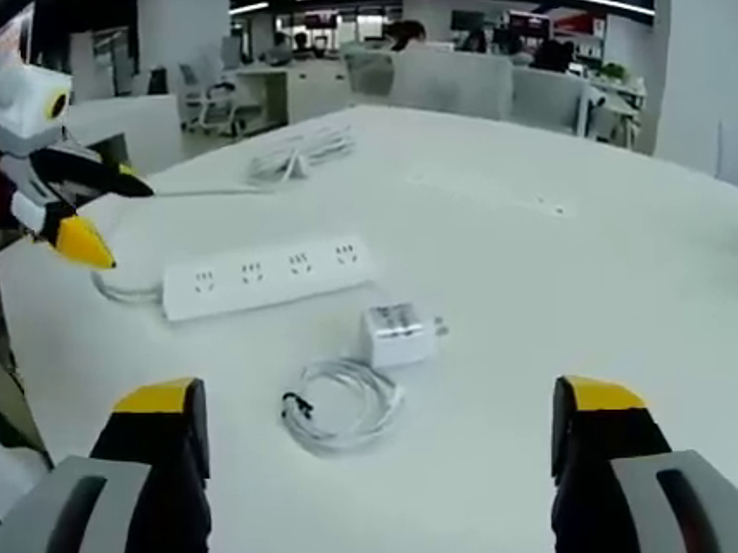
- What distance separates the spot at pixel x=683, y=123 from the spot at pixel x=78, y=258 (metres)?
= 2.788
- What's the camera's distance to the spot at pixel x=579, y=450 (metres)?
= 0.070
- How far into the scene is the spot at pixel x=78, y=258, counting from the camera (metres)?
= 0.199
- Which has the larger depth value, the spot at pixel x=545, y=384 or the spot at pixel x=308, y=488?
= spot at pixel x=545, y=384
